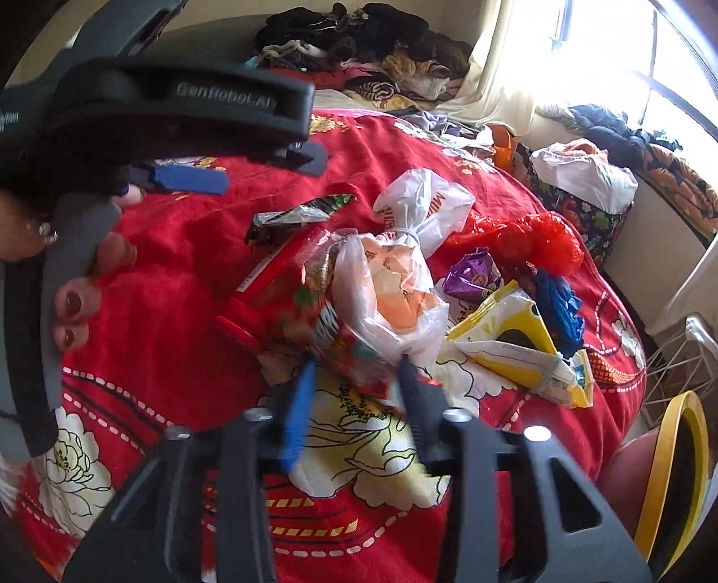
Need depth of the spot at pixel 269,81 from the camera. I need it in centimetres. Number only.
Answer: 6.4
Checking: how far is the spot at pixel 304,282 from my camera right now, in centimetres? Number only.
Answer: 13.4
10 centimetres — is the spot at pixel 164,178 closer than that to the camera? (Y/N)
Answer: N
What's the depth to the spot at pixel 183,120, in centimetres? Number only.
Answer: 5.7
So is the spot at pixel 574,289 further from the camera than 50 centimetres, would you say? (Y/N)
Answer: N
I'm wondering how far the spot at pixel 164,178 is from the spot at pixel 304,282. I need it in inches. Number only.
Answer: 4.5
